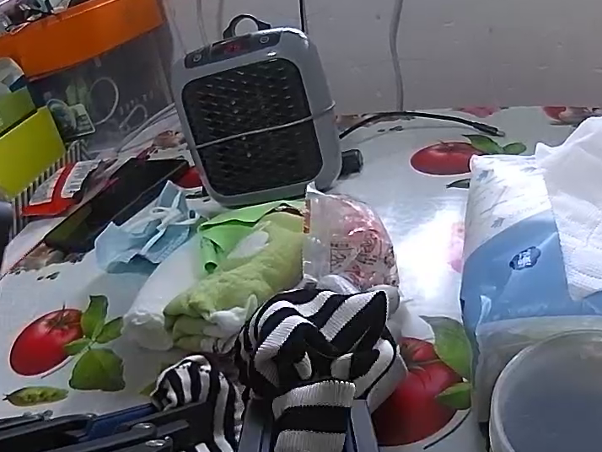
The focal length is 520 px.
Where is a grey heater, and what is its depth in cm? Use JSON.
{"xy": [254, 99], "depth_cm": 35.9}
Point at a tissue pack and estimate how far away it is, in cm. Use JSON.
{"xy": [516, 300], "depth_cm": 17.2}
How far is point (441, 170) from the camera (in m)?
0.399
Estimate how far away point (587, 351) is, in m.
0.152
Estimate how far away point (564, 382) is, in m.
0.146
